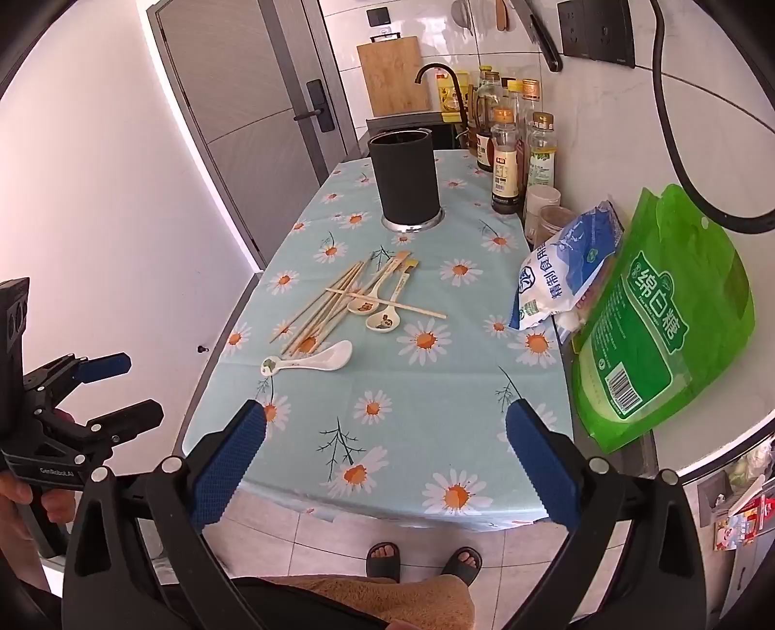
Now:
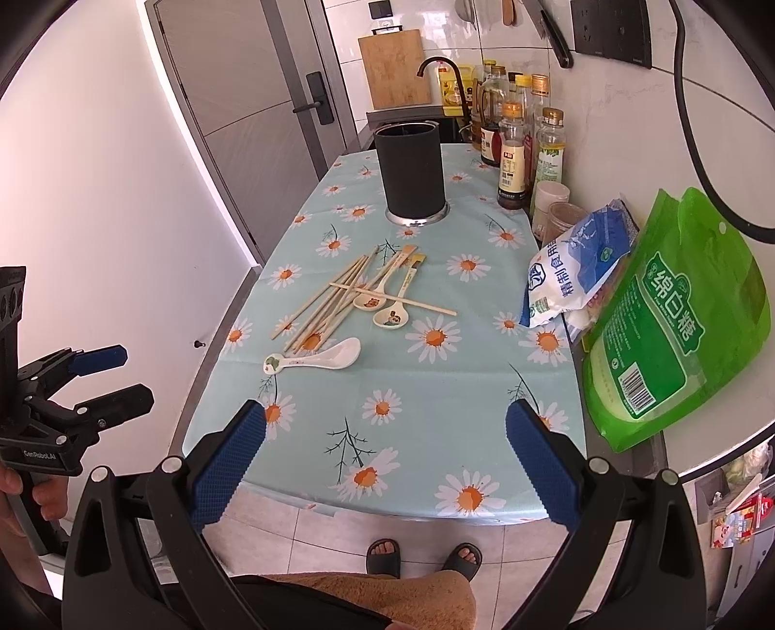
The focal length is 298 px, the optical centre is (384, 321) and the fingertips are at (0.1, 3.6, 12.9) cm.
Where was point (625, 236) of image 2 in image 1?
[611, 237]
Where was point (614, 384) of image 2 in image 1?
[601, 384]
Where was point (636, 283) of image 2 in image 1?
[621, 283]
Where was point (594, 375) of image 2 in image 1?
[582, 376]
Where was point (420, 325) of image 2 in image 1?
[411, 328]
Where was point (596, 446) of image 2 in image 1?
[587, 446]
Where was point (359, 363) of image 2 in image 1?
[352, 365]
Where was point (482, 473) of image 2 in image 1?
[468, 472]
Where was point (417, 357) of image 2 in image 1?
[407, 360]
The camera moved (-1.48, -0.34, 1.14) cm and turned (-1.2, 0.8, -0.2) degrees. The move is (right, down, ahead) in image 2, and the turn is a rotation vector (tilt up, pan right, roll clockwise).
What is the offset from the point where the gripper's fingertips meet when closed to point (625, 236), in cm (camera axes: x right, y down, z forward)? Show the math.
Same point in image 1: (611, 237)
Lens distortion: too large to triangulate
Depth ≈ 20.6 cm
Right of the camera ≈ 23.1 cm
Down from the camera ≈ -8.1 cm
From the fingertips = (right, down, depth) - fingertips = (23.1, -8.1, 20.6) - (0.1, 3.6, 12.9) = (23.0, -11.7, 7.7) cm
Is that point where the fingertips would close? no
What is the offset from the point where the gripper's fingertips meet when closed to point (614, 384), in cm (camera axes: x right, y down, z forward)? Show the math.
Same point in image 1: (601, 384)
Lens distortion: too large to triangulate
Depth ≈ 21.1 cm
Right of the camera ≈ 21.4 cm
Down from the camera ≈ 5.8 cm
From the fingertips = (right, down, depth) - fingertips = (21.4, 5.8, 21.1) - (0.1, 3.6, 12.9) = (21.3, 2.2, 8.2) cm
Is that point where the fingertips would close? no
